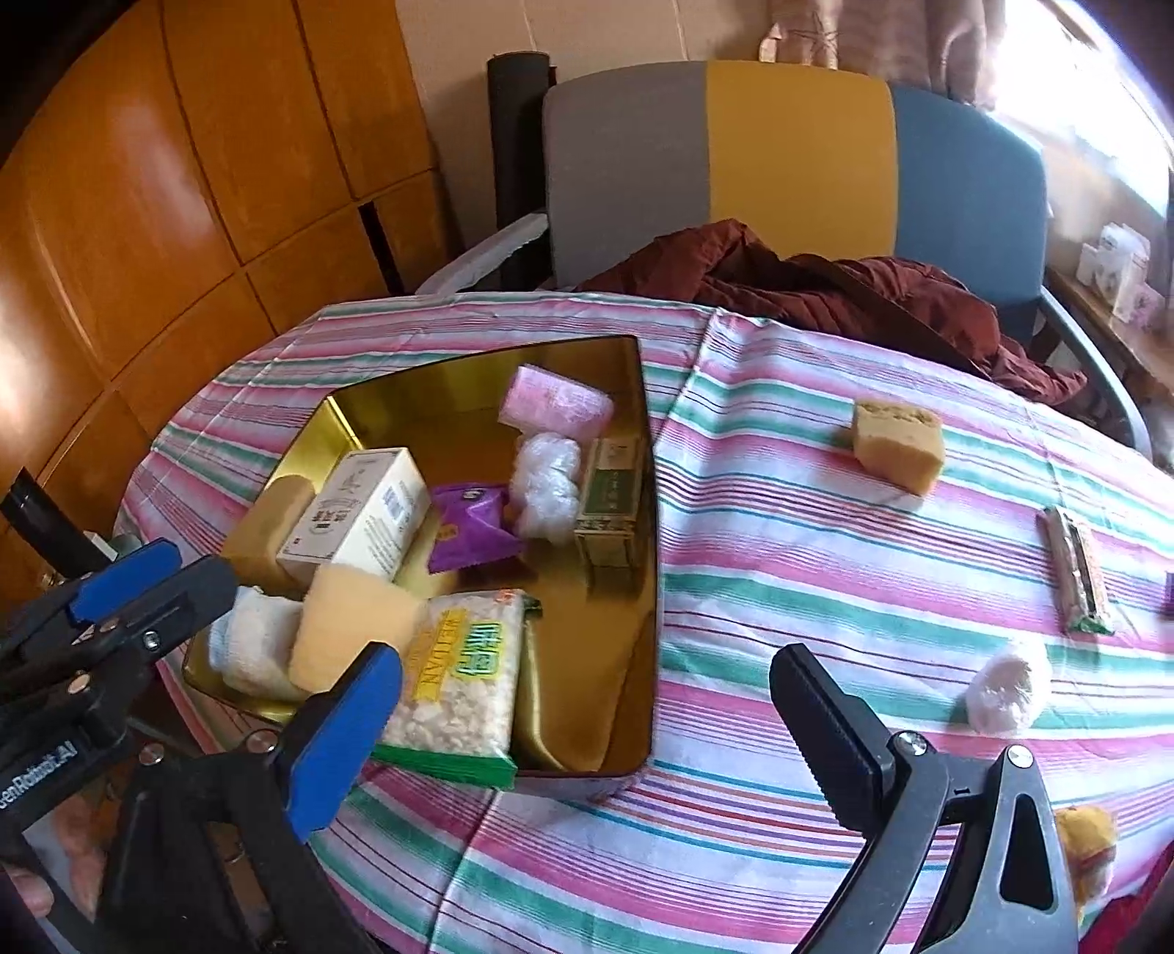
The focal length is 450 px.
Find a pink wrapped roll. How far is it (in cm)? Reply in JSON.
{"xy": [558, 400], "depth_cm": 26.1}
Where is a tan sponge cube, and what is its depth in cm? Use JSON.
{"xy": [899, 444], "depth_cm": 22.8}
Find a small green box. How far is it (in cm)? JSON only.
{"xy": [613, 499], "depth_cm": 23.3}
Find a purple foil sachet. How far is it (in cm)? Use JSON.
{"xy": [473, 528], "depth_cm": 23.8}
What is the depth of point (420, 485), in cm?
28.5
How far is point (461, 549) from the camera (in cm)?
23.8
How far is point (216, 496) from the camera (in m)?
0.382
